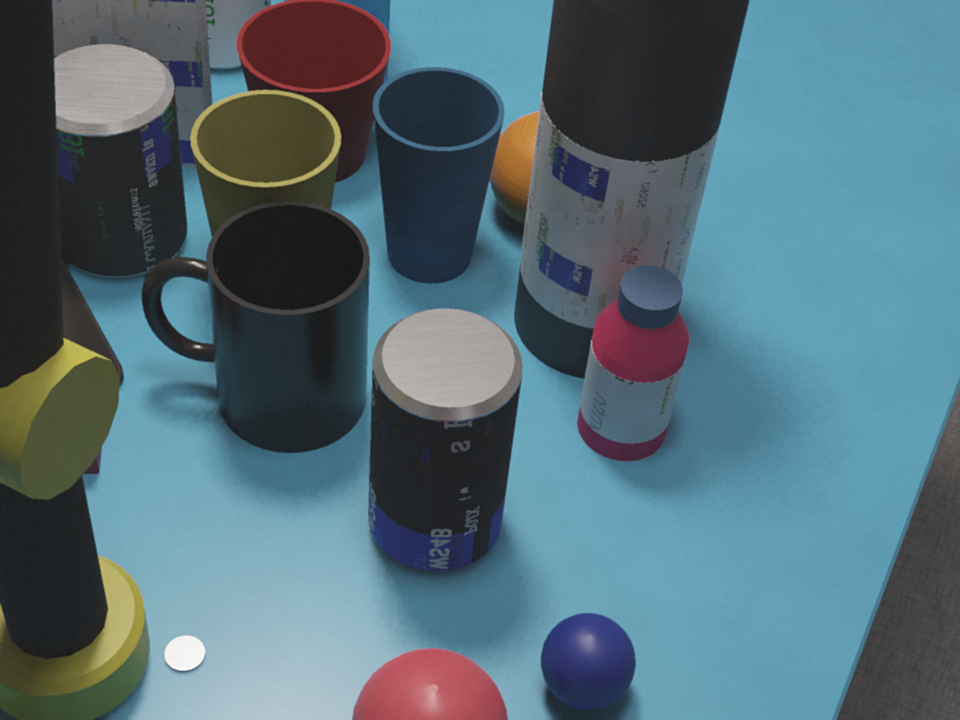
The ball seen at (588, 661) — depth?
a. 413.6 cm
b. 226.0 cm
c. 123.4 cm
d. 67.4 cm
d
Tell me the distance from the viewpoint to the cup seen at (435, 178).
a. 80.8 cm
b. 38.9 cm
a
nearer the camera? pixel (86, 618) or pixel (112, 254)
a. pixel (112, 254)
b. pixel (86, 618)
b
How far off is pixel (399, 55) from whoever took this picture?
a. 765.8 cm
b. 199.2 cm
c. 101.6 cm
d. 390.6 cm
c
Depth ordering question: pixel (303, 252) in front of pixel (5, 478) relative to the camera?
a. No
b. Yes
a
